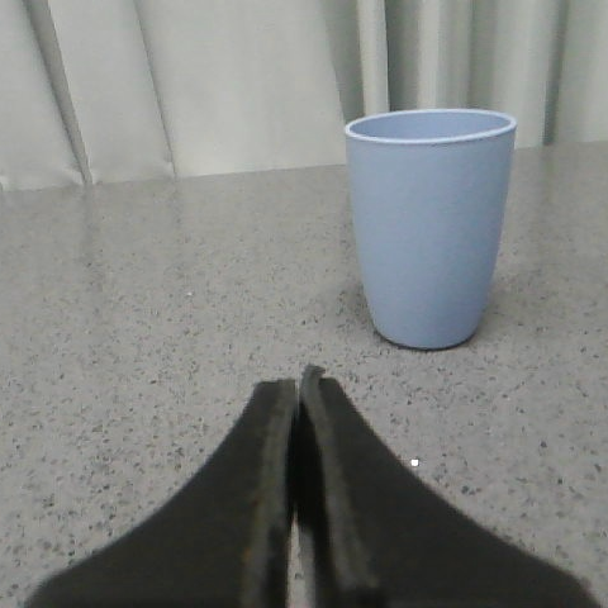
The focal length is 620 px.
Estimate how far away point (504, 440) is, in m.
0.241
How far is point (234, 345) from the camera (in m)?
0.324
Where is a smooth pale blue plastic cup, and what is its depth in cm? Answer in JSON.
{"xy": [428, 170], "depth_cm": 25.8}
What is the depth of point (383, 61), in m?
0.651
